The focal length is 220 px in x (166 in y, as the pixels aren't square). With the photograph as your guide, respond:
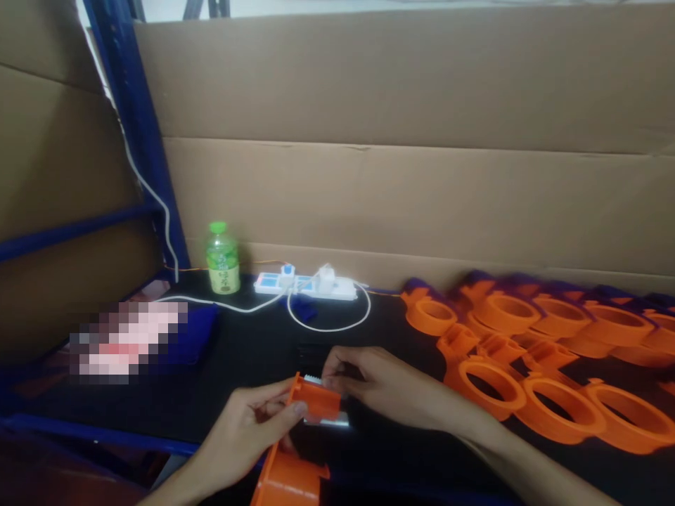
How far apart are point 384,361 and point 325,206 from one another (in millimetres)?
352

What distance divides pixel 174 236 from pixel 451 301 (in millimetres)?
673

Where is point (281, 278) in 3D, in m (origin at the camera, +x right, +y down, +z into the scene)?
(-0.133, 0.079, 0.511)

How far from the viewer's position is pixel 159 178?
0.372 metres

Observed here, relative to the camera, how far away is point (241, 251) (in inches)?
19.71

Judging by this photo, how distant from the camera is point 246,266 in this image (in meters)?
0.521

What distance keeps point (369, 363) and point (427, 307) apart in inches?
10.91

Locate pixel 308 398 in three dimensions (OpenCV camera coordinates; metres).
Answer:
(-0.034, 0.211, 0.251)

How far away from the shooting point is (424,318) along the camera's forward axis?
46.6 centimetres

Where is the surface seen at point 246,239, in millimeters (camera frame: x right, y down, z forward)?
(-209, -41, 481)

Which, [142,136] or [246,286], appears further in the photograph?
[246,286]

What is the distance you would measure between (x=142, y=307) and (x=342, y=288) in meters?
0.494

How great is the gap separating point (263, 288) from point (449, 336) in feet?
1.228

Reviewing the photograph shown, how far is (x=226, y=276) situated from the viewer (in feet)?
1.421

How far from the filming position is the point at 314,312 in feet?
1.509

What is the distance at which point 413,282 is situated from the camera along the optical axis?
0.562 m

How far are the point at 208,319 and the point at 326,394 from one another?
0.239 m

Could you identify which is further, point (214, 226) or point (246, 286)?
point (246, 286)

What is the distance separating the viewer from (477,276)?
1.771 ft

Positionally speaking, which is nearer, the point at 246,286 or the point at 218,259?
the point at 218,259

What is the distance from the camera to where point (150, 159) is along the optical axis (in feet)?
1.139
